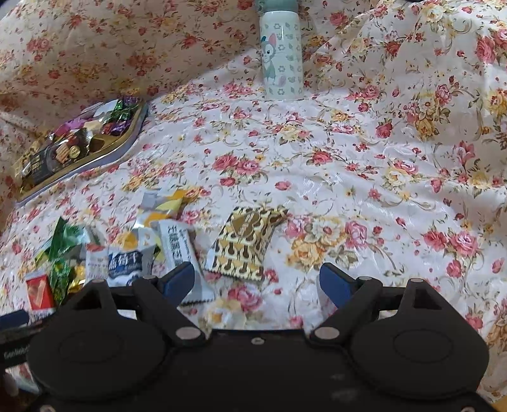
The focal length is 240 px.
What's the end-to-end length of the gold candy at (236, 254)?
5.8 centimeters
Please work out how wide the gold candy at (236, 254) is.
3.8 centimeters
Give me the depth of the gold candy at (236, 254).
17.4 centimeters
